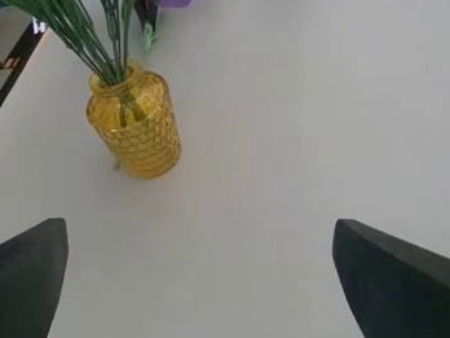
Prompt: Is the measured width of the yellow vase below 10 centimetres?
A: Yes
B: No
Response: A

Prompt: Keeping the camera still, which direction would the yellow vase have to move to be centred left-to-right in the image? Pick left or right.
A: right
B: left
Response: A

